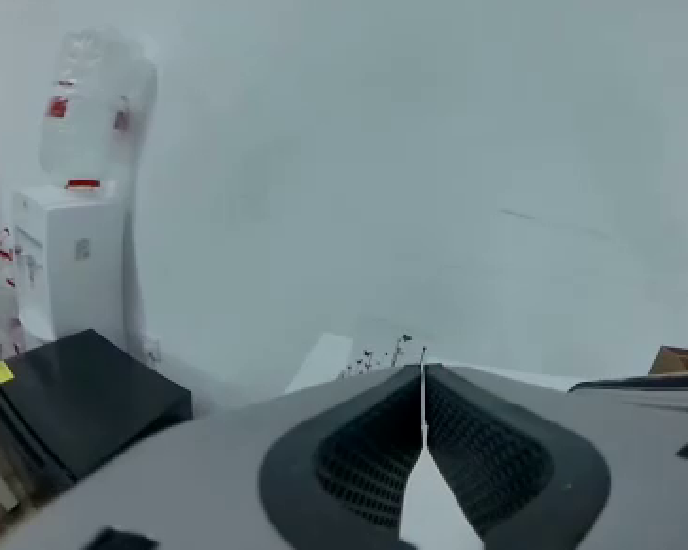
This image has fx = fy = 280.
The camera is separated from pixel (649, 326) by 56.5 cm.
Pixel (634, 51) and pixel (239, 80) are 112.9 cm apart.
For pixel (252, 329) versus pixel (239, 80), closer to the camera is pixel (239, 80).
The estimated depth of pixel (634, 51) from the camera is 36.5 cm.
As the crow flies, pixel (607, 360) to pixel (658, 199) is 51.1 cm.
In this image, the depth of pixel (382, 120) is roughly 61.4 cm.
